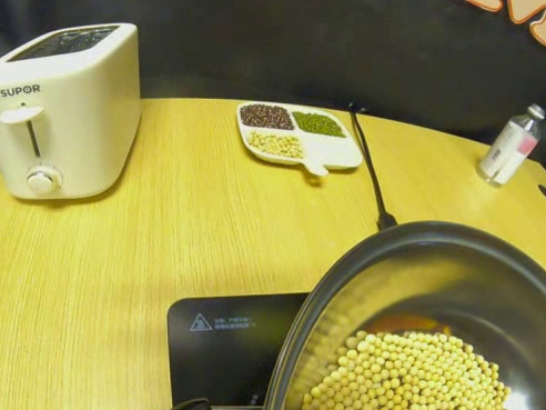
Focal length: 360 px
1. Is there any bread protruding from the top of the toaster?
No, there is no bread protruding from the toaster.
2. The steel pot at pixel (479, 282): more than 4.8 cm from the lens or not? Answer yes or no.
yes
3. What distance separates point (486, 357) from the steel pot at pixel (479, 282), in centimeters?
3.5
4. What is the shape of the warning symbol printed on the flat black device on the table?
The warning symbol is triangular.
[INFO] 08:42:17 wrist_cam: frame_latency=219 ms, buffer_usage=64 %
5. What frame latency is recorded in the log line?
The recorded frame latency is 219 ms.
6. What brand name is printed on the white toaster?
SUPOR
